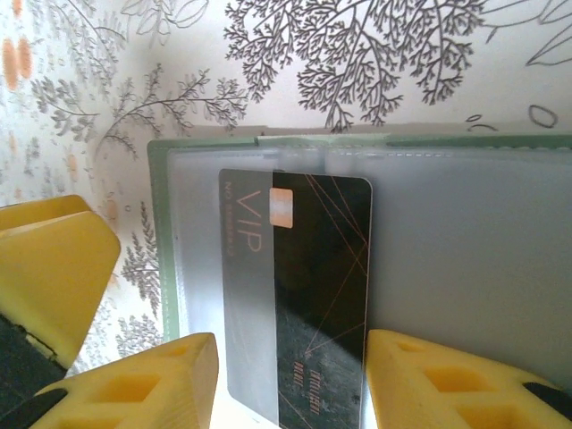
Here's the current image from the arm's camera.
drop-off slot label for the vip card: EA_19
(1) How far away does the spot at (350, 148) sit from the point where this was shot?
Solution: 3.6 inches.
(2) Which is further into the scene, the black credit card at (314, 258) or the grey-green card holder at (464, 268)?
Solution: The black credit card.
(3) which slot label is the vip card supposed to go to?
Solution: it should go to EA_19.
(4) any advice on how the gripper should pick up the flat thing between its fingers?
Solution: grip it gently by its long edges so it doesn't bend or get scratched.
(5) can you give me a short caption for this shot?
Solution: yellow gripper fingers closing in on a vip card over a floral surface.
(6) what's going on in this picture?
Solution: yellow gripper fingers are on either side of a black and grey vip card, which lies on a pale, green-edged flat item on a surface with a plant print.
